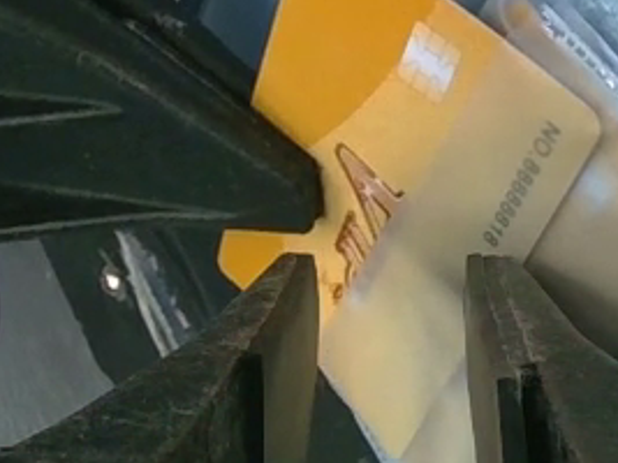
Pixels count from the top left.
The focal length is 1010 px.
Query: I'd like the distance from the camera to the surface at [274, 82]. (in centimetres)
Result: About 16.8 cm.
Query: Between the surface at [390, 447] and the surface at [302, 369], what's closest to the camera?
Result: The nearer one is the surface at [302, 369].
Query: What's the distance to the surface at [596, 447] from the camera position (centimetres)?
Result: Roughly 7.6 cm from the viewpoint.
Query: Checking: how far is the surface at [390, 447] from the surface at [545, 123] (centimetres)?
Result: roughly 7.2 cm
